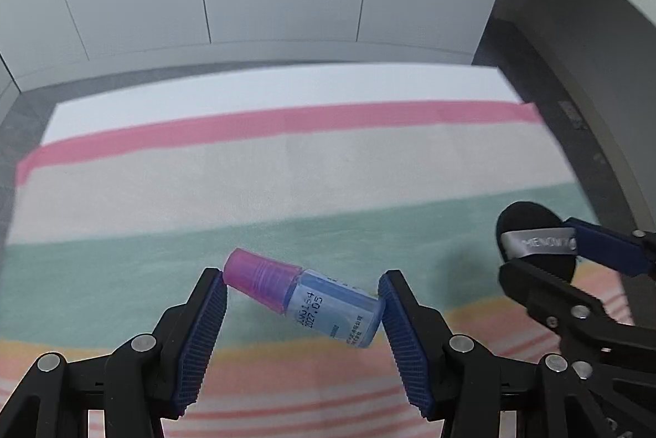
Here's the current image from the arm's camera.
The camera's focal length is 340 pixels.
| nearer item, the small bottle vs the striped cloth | The small bottle. |
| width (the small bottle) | 18 mm. |
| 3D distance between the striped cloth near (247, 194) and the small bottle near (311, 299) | 159 mm. |
